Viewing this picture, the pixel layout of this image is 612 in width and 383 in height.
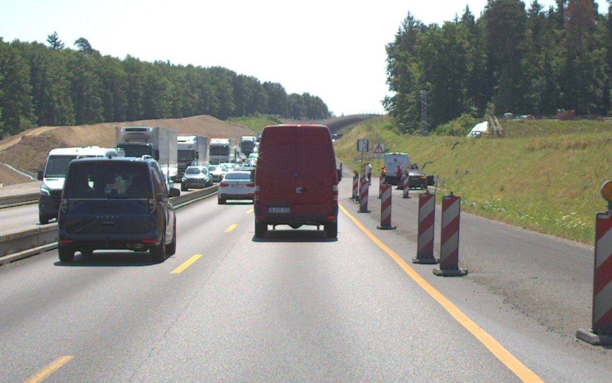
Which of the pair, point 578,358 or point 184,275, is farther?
point 184,275

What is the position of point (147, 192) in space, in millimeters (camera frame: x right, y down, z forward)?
(-2633, 11, 27769)

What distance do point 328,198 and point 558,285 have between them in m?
14.6

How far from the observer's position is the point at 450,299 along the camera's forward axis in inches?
806

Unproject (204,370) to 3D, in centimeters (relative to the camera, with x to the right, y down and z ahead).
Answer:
(-80, 140, 1317)

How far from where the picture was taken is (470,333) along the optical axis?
16.4m

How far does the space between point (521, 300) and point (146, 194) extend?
8.89m

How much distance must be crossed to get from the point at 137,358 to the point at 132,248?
13780mm

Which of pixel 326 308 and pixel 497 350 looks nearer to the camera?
pixel 497 350

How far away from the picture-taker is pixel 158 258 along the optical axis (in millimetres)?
29721

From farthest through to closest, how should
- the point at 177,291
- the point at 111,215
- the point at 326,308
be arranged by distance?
the point at 111,215, the point at 177,291, the point at 326,308

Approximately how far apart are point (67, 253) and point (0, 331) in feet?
38.2

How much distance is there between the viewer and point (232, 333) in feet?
53.1

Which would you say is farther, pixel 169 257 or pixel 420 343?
pixel 169 257

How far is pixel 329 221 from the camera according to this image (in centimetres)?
3779

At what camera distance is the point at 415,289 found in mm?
22376

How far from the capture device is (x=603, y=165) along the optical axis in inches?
2701

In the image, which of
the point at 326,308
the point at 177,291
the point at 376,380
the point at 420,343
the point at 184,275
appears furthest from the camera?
the point at 184,275

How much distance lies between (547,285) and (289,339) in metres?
8.70

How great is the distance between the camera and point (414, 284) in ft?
76.9

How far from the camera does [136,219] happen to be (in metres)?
27.4

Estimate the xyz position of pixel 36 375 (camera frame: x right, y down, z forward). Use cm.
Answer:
(-208, 141, 1292)

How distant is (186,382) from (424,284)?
36.8ft
